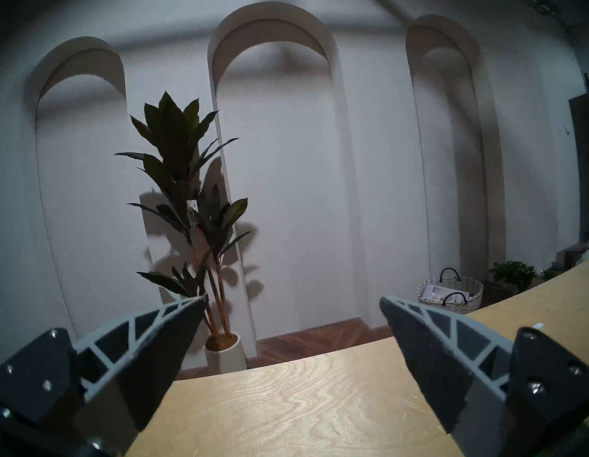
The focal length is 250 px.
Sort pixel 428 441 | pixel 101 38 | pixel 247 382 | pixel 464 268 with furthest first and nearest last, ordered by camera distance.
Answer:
1. pixel 464 268
2. pixel 101 38
3. pixel 247 382
4. pixel 428 441

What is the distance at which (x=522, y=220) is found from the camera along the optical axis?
72.46 inches

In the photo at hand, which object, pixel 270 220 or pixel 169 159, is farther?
pixel 270 220

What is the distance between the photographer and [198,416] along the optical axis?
11.34 inches

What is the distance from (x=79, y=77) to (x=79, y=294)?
4.848ft

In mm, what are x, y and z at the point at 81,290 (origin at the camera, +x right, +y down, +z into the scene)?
(-1462, 424, 1523)

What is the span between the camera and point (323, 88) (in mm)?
1652

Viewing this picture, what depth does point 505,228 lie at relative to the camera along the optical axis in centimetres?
182.2

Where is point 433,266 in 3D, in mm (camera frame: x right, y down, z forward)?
(1127, 310, 1951)

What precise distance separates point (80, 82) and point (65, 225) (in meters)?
0.96

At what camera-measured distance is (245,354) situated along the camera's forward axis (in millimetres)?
1574

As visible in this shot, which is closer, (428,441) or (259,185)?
(428,441)

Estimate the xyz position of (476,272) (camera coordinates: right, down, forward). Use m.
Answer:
(1.612, 0.390, 2.042)

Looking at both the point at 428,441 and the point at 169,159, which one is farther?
the point at 169,159

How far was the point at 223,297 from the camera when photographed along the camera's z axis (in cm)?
143.9

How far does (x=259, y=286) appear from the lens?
1743 mm

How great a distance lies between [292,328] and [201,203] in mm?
1111

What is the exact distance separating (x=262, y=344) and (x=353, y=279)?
2.638ft

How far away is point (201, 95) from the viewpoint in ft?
4.45

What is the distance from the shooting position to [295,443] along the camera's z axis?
23.7 centimetres

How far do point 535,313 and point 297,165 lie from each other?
59.10 inches

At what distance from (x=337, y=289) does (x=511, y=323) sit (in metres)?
1.50

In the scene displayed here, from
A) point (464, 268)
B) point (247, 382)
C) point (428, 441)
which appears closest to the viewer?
point (428, 441)
